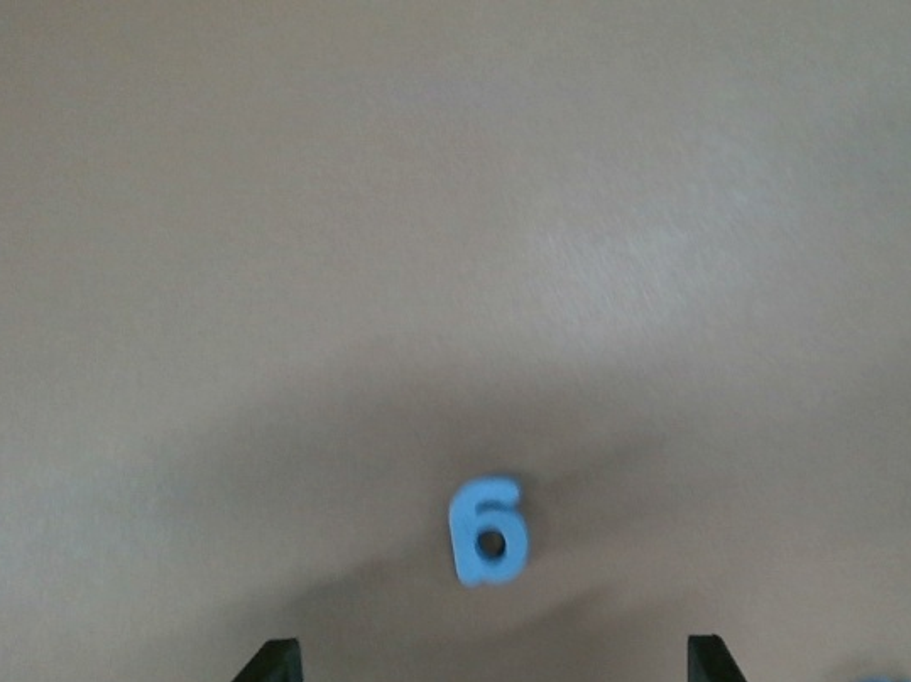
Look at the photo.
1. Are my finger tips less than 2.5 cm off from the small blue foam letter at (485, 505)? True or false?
False
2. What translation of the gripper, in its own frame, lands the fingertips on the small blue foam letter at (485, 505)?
Left by 0.5 cm; up by 2.5 cm; forward by 4.1 cm
